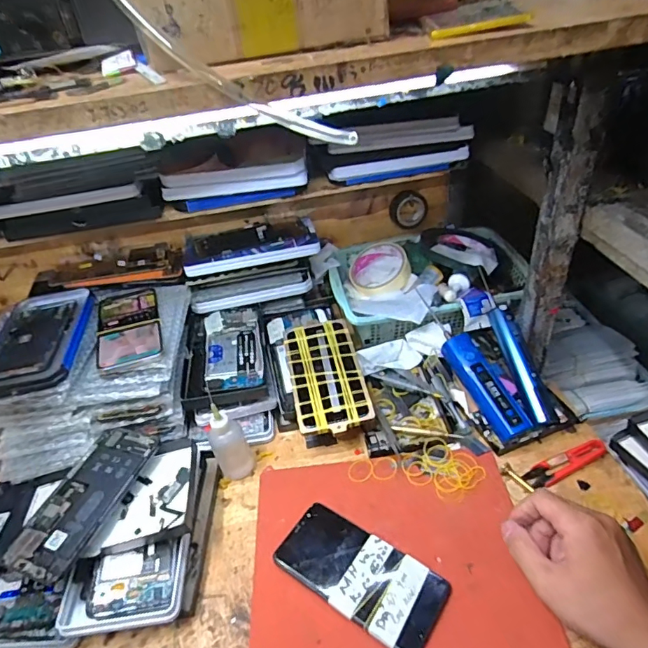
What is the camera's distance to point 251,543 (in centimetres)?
47.4

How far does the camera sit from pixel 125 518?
462 mm

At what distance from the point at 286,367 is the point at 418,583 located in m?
0.28

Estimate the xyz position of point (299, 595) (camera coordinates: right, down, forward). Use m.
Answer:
(-0.021, 0.238, 0.420)

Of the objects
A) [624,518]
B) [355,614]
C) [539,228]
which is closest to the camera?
[355,614]

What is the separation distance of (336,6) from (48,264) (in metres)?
0.56

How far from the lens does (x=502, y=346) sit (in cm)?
58.3

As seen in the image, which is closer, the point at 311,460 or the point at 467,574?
the point at 467,574

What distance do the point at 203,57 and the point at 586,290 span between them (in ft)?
2.83

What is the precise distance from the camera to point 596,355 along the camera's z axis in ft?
2.33

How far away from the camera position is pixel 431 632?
388 mm

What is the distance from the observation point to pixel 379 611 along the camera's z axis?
40.0 centimetres

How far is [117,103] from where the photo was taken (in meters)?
0.29

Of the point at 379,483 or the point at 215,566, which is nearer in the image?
the point at 215,566

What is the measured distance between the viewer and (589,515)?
0.38 metres

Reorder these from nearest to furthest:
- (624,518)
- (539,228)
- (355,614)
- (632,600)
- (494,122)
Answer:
(632,600) < (355,614) < (624,518) < (539,228) < (494,122)

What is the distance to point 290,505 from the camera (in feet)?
1.63

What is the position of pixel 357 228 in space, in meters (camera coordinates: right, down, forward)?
(0.053, -0.148, 0.746)

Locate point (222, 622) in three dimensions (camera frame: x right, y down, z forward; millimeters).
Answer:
(-88, 261, 420)

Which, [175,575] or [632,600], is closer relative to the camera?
[632,600]

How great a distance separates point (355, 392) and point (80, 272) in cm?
40.9

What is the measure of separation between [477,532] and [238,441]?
0.25 meters

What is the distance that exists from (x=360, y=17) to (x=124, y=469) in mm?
449
